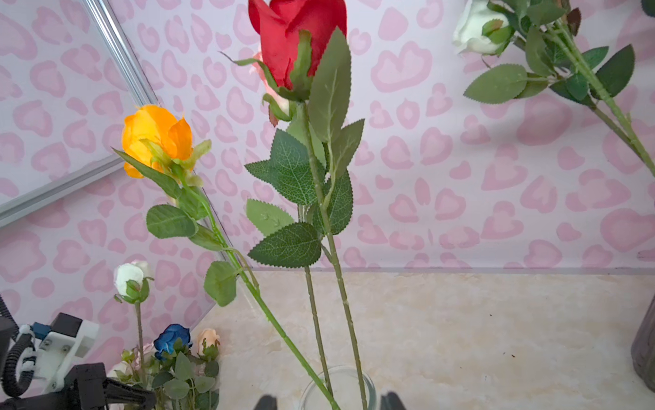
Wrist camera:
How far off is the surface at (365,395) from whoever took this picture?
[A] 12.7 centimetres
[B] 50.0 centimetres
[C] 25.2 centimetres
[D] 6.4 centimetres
C

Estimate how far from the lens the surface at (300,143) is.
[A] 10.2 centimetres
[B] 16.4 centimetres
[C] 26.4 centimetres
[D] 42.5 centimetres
C

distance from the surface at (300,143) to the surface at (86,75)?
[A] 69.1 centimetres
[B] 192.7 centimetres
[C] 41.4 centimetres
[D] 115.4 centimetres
A

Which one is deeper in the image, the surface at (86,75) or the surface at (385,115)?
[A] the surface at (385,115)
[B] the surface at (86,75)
B

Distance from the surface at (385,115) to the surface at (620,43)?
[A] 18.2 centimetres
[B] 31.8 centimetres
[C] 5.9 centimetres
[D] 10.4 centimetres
B

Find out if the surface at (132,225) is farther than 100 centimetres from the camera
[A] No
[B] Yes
A

